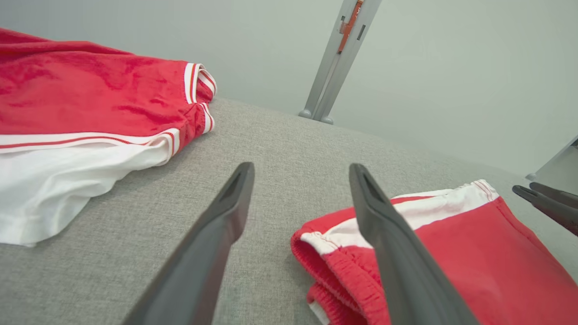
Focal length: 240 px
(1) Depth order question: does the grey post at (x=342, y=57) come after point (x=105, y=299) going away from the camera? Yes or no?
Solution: yes
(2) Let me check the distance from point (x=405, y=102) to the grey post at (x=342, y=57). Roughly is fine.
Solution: 0.24 metres
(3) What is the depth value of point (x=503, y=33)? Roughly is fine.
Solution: 0.58 metres
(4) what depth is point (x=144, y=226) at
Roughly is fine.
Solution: 0.18 metres
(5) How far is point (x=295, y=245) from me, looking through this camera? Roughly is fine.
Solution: 0.17 metres
